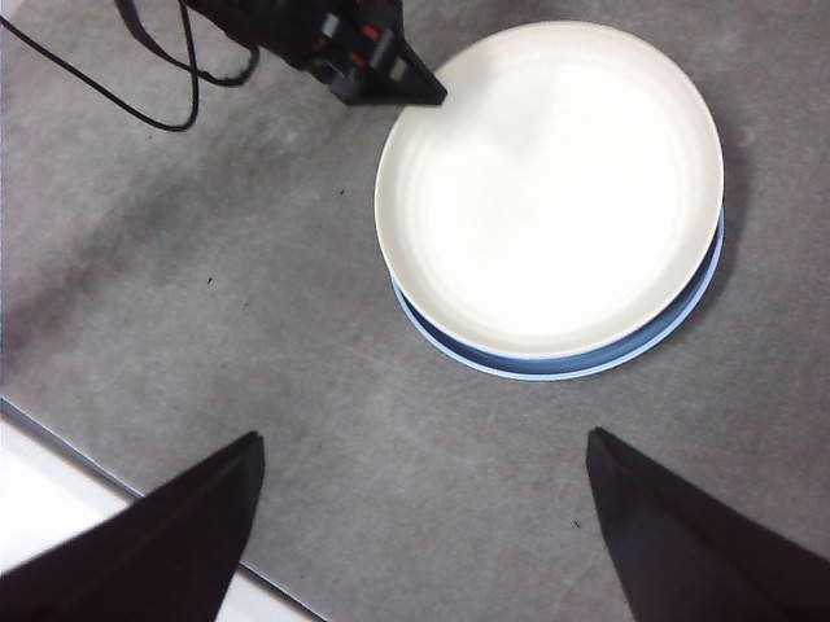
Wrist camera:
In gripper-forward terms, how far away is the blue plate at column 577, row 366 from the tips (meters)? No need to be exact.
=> 0.19 meters.
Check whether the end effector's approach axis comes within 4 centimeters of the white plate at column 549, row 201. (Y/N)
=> N.
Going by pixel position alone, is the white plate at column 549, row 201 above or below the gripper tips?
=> Above.
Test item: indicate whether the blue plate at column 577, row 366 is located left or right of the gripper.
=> Right.
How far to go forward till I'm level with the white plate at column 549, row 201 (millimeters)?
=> 263 millimeters.
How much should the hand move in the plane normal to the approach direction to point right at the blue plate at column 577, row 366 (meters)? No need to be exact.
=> Right: 0.08 meters and down: 0.08 meters.
